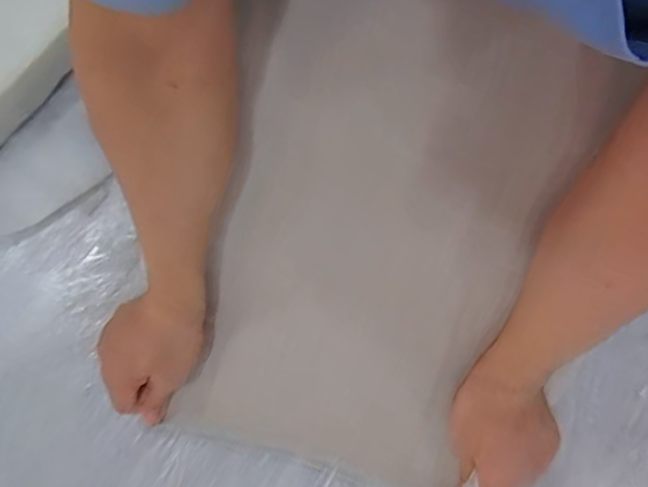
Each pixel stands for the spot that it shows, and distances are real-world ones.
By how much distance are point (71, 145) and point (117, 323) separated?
0.263 m

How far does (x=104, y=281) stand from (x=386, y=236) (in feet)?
1.108

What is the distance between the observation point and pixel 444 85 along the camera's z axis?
1.236 ft

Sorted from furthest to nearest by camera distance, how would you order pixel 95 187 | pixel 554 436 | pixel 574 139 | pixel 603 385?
1. pixel 95 187
2. pixel 603 385
3. pixel 554 436
4. pixel 574 139

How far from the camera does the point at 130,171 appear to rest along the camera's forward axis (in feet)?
1.277

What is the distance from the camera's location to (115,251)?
0.622 metres

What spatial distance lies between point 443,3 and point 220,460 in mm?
445

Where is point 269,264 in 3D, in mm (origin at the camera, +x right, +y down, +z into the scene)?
(-47, 17, 482)

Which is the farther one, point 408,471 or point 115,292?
point 115,292

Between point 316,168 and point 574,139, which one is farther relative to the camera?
point 316,168

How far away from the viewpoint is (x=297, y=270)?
1.574 ft

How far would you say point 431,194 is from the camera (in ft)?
1.386

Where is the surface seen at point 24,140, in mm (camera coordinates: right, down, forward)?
(-360, -125, 667)

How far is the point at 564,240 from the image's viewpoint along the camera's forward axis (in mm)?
368

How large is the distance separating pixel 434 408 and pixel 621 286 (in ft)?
0.708

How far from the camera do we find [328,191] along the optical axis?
439mm

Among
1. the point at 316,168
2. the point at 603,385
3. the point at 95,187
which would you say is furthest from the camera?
the point at 95,187

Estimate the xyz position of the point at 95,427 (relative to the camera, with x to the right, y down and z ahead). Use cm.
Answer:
(-22.3, 17.9, 55.5)

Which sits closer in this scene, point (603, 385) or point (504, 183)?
point (504, 183)

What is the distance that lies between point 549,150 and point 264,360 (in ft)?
1.012

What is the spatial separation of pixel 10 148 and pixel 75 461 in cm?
36.8

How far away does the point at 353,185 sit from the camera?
0.432 metres

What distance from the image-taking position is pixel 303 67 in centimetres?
38.9
